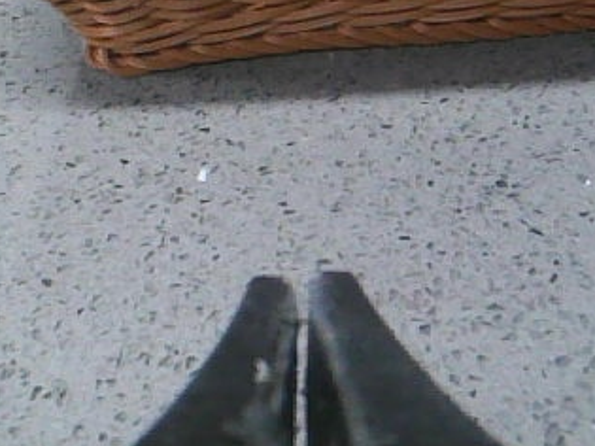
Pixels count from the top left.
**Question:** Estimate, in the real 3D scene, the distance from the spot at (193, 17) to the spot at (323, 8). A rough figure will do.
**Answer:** About 34 millimetres.

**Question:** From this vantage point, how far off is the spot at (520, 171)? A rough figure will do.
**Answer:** About 215 millimetres.

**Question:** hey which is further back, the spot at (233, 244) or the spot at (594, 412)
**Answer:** The spot at (233, 244).

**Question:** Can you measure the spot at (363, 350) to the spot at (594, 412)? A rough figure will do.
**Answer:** About 88 millimetres.

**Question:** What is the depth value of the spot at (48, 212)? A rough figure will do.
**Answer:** About 217 millimetres.

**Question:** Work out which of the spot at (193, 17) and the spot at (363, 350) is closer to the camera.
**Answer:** The spot at (363, 350).

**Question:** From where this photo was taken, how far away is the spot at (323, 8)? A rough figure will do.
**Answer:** About 237 millimetres.

